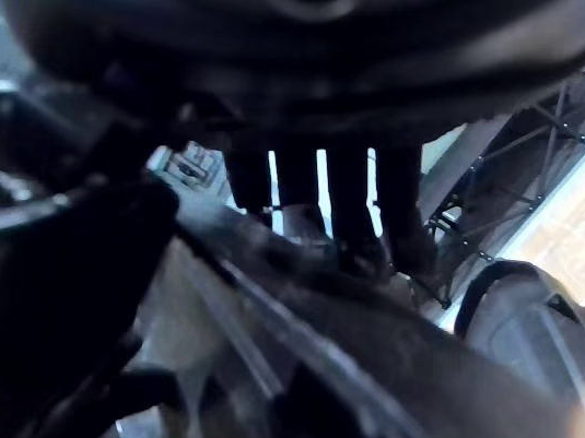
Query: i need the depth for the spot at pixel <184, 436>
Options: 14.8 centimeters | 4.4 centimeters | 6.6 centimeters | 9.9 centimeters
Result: 9.9 centimeters
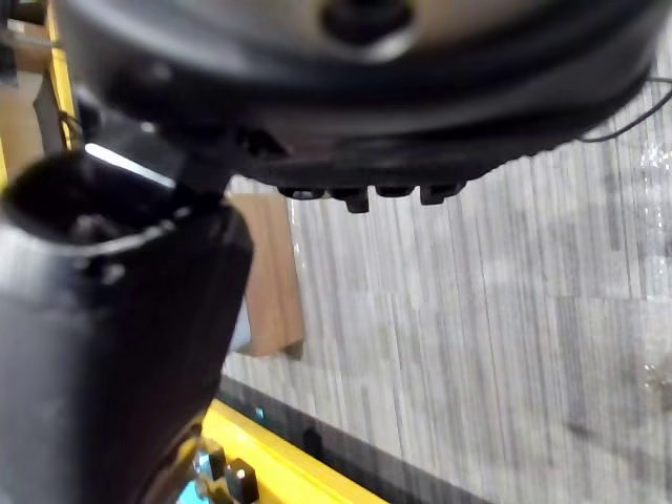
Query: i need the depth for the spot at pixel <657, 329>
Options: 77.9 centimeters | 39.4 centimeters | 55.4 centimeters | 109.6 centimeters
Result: 55.4 centimeters
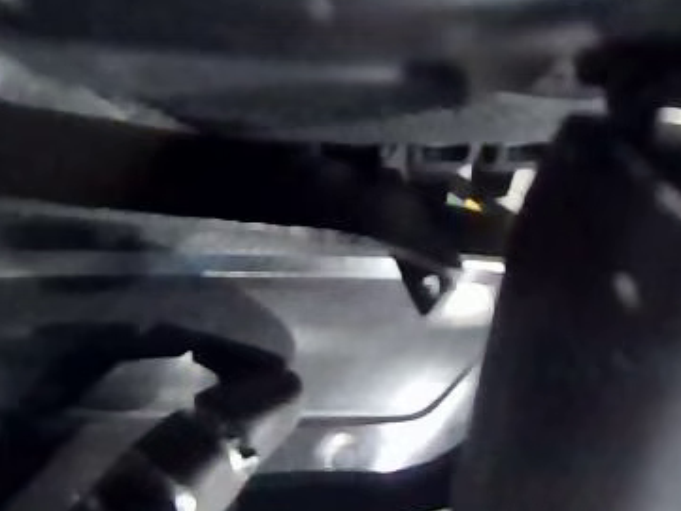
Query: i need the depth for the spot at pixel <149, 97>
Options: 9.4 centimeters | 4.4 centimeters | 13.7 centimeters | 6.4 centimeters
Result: 6.4 centimeters
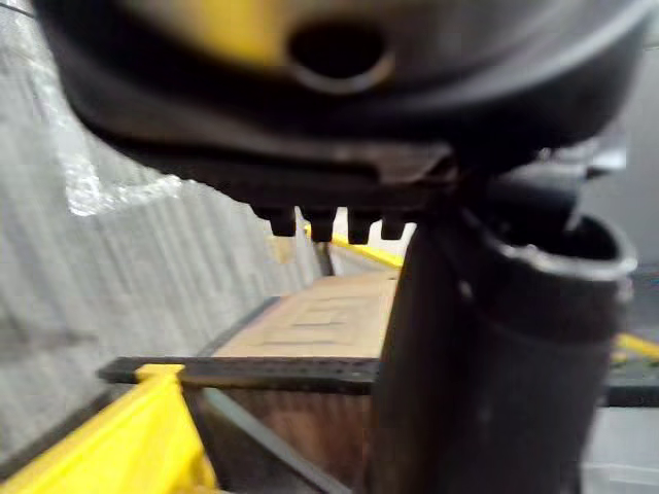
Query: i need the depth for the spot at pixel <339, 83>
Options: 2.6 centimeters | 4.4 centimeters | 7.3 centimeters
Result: 4.4 centimeters
